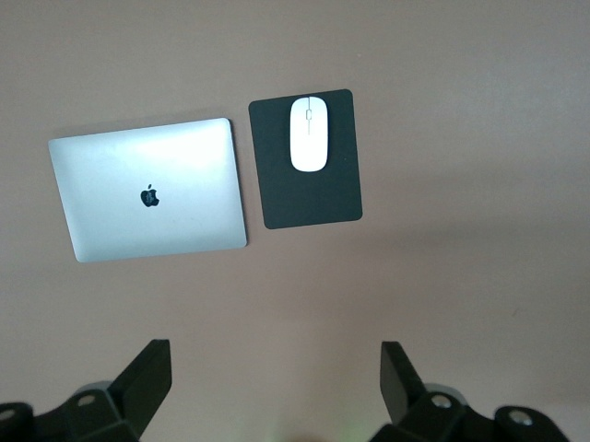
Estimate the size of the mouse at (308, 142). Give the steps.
True size: about 11.3 cm
Endpoints: (308, 97), (308, 171)
Size in the image = 171 - 97 = 74 px
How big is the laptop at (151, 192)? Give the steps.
True size: about 30.4 cm
Endpoints: (63, 203), (238, 182)
Size in the image = sqrt((238 - 63)^2 + (203 - 182)^2) = 176 px
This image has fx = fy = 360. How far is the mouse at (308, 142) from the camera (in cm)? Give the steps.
Depth = focal length * true size / size in the image = 360 * 11.3 / 74 = 55.0 cm
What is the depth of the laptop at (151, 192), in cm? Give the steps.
Depth = focal length * true size / size in the image = 360 * 30.4 / 176 = 62.2 cm
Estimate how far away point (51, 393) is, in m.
0.685
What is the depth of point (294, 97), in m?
0.559
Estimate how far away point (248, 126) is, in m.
0.571
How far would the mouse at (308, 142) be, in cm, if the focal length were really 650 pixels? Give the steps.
Depth = focal length * true size / size in the image = 650 * 11.3 / 74 = 99.3 cm
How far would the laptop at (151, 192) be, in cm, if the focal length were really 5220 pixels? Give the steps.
Depth = focal length * true size / size in the image = 5220 * 30.4 / 176 = 901.6 cm
